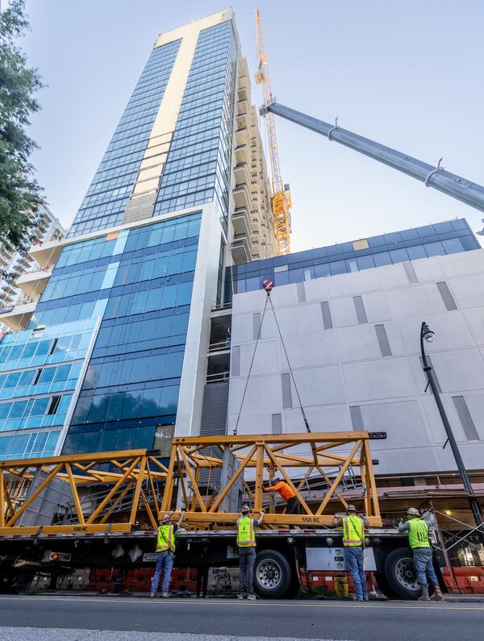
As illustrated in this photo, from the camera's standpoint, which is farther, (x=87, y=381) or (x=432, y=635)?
(x=87, y=381)

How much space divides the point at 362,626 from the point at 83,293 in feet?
121

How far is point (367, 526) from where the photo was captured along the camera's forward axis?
31.0 feet

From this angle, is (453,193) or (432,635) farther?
(453,193)

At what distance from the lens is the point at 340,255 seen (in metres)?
33.8

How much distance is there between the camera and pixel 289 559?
29.5ft

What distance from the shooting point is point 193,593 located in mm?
11531

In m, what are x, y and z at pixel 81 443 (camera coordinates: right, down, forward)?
(-11.59, 8.83, 26.72)

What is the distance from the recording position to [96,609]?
21.7ft

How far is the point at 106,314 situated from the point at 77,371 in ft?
19.1

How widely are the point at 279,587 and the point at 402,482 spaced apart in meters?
14.6

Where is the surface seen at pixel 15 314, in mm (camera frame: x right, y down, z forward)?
(-24059, -686, 39438)

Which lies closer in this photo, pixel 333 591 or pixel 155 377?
pixel 333 591

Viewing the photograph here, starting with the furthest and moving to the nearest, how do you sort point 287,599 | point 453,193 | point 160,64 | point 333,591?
point 160,64, point 453,193, point 333,591, point 287,599

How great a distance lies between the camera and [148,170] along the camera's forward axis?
160ft

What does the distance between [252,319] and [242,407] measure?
7.77 m

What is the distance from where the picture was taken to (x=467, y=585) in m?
11.1

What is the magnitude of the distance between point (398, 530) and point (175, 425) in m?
18.6

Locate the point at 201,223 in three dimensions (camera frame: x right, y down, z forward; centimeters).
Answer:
(-412, -980, 3753)

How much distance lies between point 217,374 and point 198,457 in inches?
549

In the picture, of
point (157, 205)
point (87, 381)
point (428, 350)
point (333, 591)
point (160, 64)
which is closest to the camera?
point (333, 591)

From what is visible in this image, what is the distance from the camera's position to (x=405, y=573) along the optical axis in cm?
857

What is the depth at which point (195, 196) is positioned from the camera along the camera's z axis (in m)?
41.7
